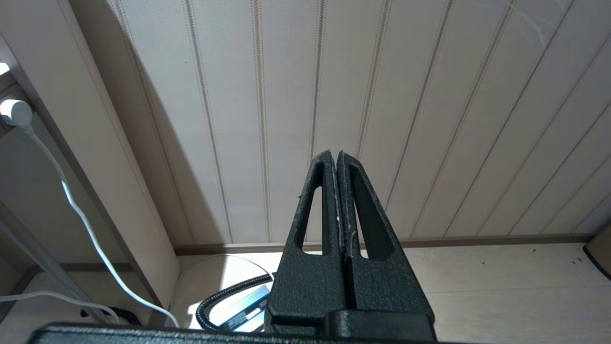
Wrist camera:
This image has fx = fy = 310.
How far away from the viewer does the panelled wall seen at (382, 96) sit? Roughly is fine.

76 cm.

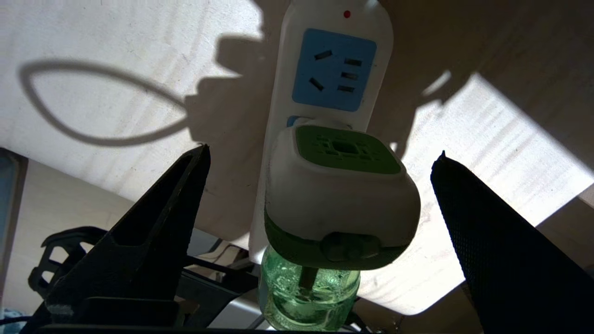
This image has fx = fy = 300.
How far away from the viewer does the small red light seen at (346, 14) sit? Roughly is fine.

14 cm.

